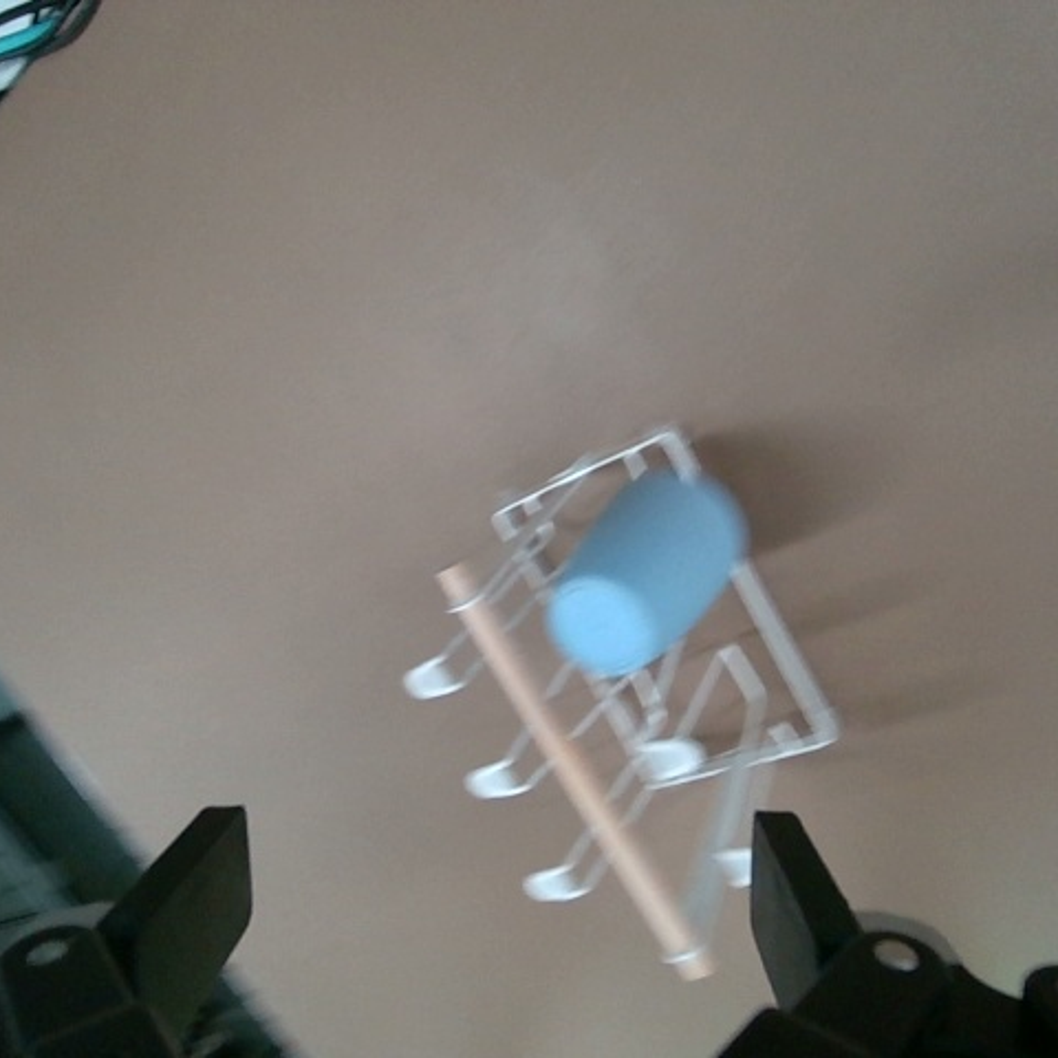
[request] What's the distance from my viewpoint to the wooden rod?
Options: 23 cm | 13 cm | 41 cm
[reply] 41 cm
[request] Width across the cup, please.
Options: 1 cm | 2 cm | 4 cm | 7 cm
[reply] 7 cm
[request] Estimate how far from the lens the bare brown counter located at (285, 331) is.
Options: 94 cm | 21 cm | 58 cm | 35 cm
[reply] 58 cm
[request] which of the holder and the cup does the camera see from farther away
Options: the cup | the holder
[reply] the holder
